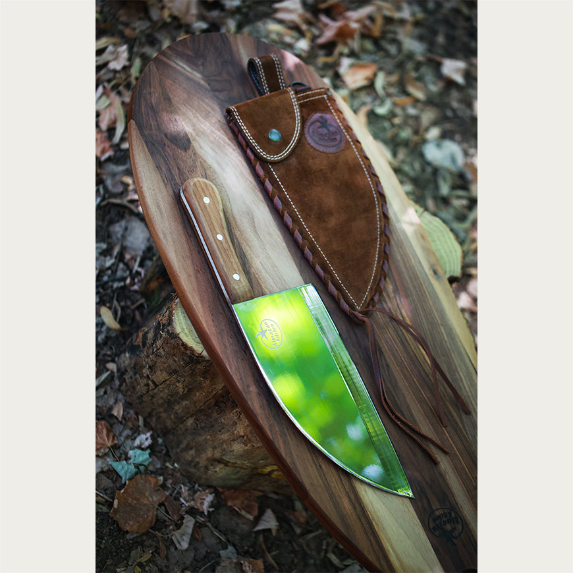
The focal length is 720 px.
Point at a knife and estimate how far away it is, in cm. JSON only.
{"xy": [298, 354], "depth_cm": 59.3}
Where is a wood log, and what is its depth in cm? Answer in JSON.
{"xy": [193, 406], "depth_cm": 68.6}
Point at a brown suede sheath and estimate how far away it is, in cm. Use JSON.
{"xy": [328, 203], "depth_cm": 68.2}
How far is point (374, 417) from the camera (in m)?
0.603
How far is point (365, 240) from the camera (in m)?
0.686
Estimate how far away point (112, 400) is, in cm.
76.4
